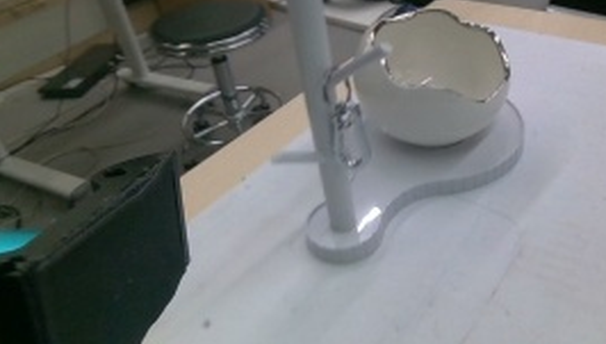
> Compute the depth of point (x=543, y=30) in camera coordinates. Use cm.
Point (x=543, y=30) sits about 63.1 centimetres away.
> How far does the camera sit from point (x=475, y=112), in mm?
About 373 millimetres.
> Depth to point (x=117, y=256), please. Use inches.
Approximately 2.8 inches.
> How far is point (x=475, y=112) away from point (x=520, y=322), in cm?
It's about 15.9 centimetres.
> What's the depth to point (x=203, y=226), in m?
Estimated at 0.420 metres.
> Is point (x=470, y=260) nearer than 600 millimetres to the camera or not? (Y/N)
Y
